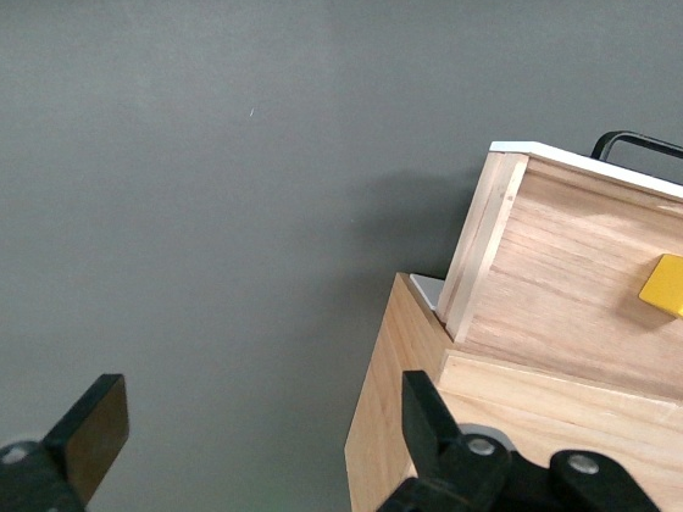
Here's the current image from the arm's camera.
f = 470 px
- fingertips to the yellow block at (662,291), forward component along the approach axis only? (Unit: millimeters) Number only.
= 266
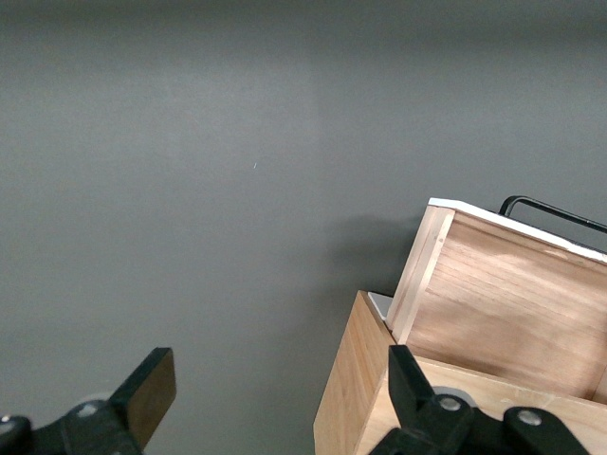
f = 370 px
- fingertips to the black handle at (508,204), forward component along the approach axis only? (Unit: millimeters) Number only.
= 280
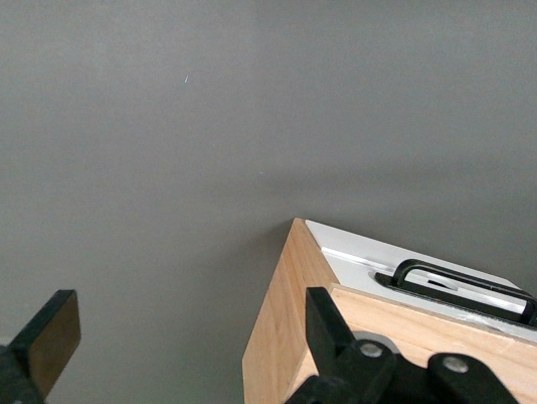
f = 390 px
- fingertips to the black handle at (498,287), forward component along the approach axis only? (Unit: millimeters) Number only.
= 255
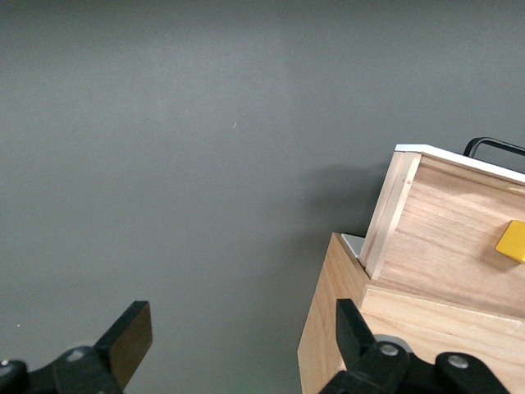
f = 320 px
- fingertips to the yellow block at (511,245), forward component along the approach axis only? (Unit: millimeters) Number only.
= 267
